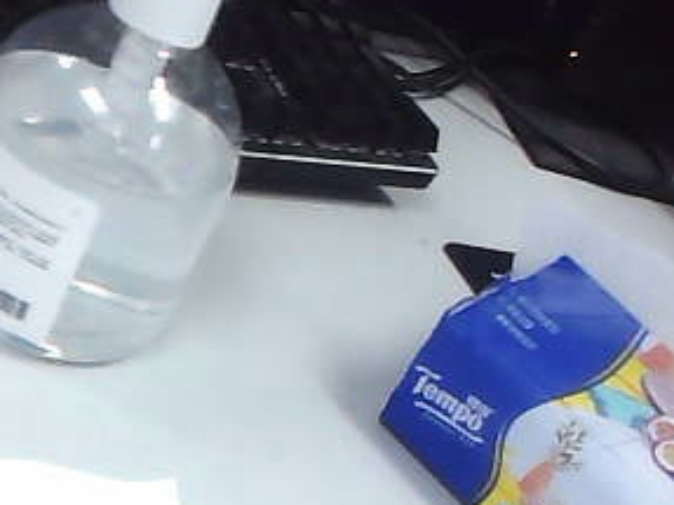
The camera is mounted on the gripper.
(1) I'd like the distance from the camera to pixel (562,400). Report lengths in millimetres. Just the number.
Solution: 345
(2) Checking: how far is the bottle at (83,193) from my camera right now, in millimetres? Just the number.
Solution: 299
